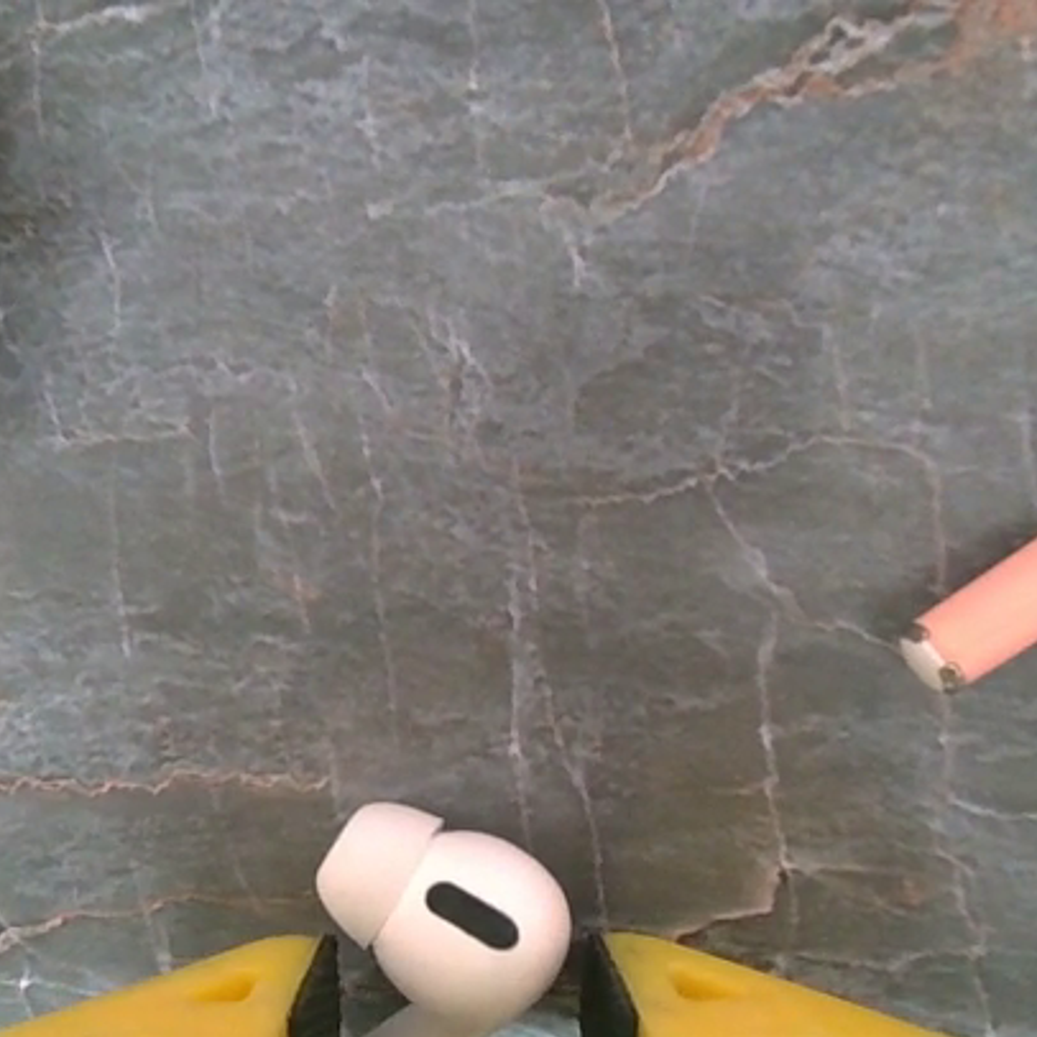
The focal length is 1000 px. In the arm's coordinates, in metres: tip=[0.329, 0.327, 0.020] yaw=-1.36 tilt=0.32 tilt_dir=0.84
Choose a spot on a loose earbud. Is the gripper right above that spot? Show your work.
Loose earbud: at (445, 928)
Where the gripper would land: (463, 980)
Gap right in the image ≈ 0.001 m
Gap up in the image ≈ 0.011 m
Image right, in the arm's axes = (cos(yaw), sin(yaw)) = (cos(-1.36), sin(-1.36)) = (0.209, -0.978)
Image up, in the arm's axes = (-sin(yaw), cos(yaw)) = (0.978, 0.209)
Move = gap right × image right + gap up × image up = 0.001 × (0.209, -0.978) + 0.011 × (0.978, 0.209) = (0.011, 0.001) m
Goal = tip + move = (0.329, 0.327) + (0.011, 0.001) = (0.340, 0.328) m
Distance to move = √(0.011² + 0.001²) = 0.011 m
Lined up (within 0.02 m)? 0.011 < 0.02, so yes
